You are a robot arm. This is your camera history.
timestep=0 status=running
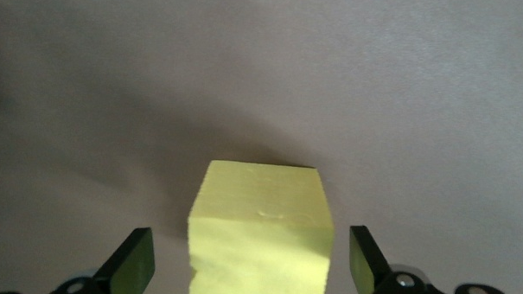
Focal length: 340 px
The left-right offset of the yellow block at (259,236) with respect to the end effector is 0.004 m right.
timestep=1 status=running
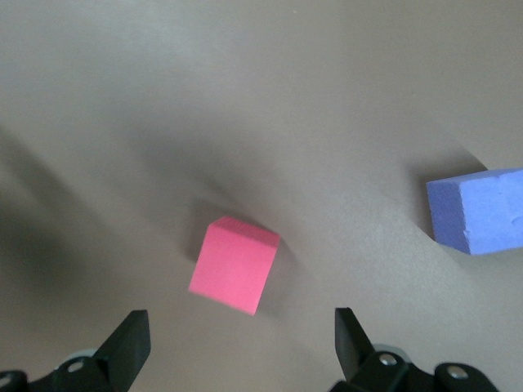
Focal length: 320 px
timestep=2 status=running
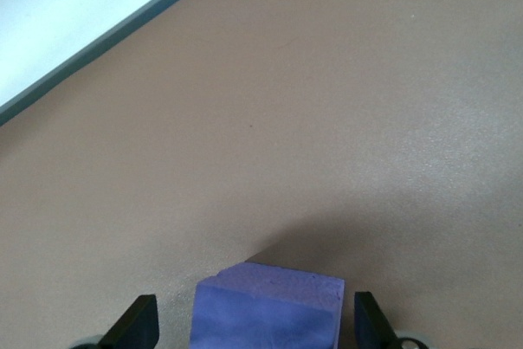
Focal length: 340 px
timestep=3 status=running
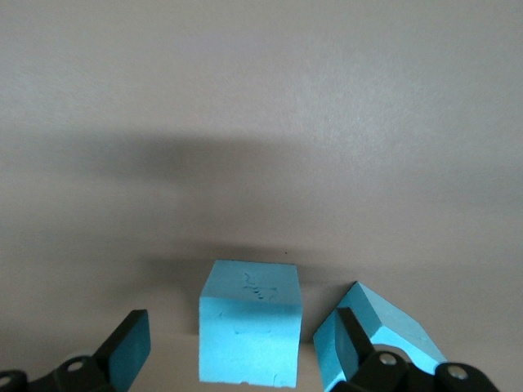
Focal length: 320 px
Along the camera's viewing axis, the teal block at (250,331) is 0.191 m out.
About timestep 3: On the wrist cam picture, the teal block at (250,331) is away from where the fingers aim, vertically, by 0.024 m down.
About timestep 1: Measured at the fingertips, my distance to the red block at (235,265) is 0.095 m.
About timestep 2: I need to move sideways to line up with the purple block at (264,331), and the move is 0.005 m right.
